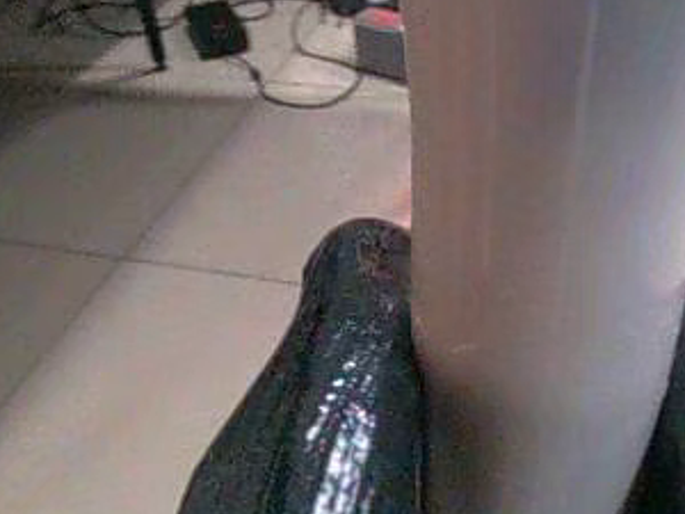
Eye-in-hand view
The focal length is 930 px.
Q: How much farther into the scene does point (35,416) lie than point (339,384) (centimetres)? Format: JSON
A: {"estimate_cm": 99.8}
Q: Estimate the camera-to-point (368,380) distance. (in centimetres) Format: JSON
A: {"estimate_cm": 6.3}
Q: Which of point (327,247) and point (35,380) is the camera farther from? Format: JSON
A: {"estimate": "point (35,380)"}
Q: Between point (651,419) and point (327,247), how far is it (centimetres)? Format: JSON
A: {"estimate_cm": 3.2}
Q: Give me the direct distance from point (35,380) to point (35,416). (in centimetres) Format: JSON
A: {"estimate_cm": 5.7}
